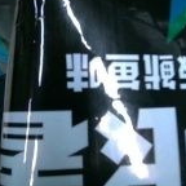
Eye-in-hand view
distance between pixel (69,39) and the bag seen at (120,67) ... 1.3 cm
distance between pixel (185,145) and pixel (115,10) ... 3.3 cm
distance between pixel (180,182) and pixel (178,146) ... 0.8 cm
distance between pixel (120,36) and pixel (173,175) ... 3.2 cm
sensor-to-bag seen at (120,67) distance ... 6.1 cm
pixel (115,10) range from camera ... 6.1 cm
